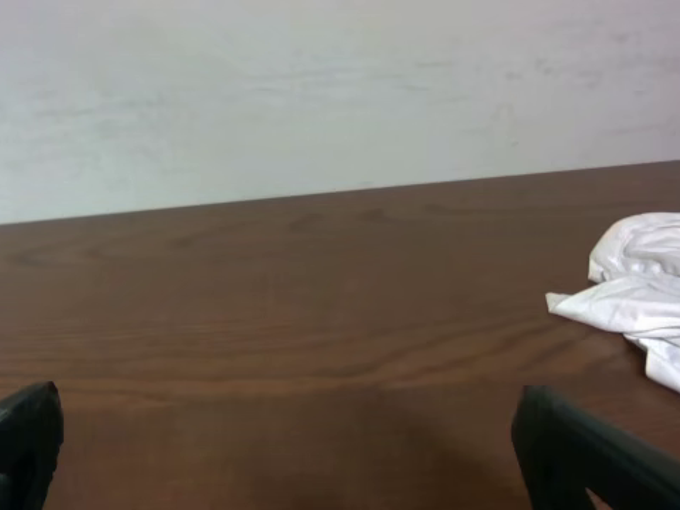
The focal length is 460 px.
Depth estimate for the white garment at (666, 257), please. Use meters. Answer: The camera is 0.371 m from the white garment at (666, 257).
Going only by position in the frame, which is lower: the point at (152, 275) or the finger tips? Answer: The finger tips are lower in the frame.
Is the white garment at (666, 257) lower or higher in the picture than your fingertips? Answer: In the picture, the white garment at (666, 257) appears higher than the fingertips.
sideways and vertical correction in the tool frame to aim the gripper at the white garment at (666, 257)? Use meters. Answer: The alignment correction needed for the white garment at (666, 257) in the tool frame is 0.308 m right and 0.086 m down.
